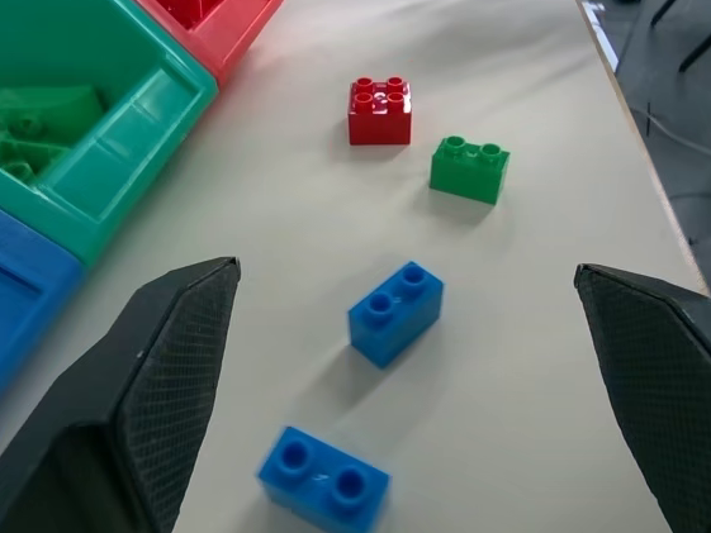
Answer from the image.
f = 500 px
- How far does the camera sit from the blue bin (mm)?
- 151 mm
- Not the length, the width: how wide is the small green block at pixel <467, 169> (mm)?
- 32 mm
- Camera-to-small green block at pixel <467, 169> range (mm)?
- 219 mm
